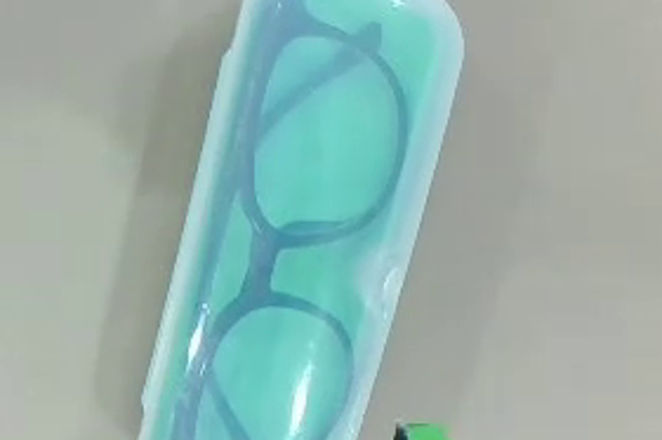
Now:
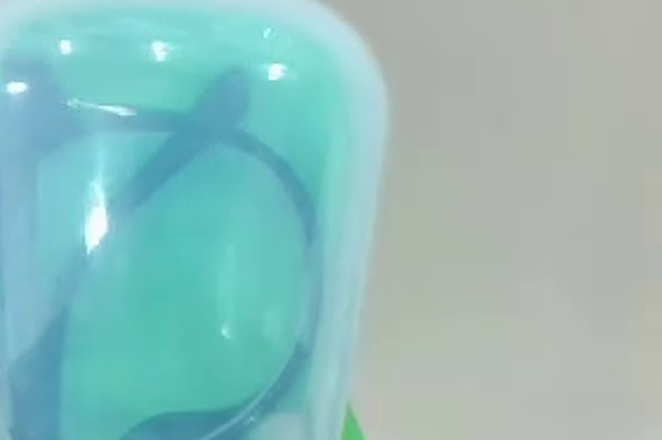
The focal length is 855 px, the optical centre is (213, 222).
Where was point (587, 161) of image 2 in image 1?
[575, 168]
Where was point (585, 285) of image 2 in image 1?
[594, 302]
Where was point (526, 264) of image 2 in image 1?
[528, 289]
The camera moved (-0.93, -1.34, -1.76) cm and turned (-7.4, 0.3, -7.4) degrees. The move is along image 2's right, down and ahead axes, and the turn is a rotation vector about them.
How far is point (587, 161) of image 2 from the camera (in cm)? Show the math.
Match in image 1: (575, 168)
Lens distortion: too large to triangulate
Depth by eye ≈ 25.8 cm
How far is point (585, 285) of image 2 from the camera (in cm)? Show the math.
Match in image 1: (594, 302)
Lens distortion: too large to triangulate
Depth by eye ≈ 27.2 cm
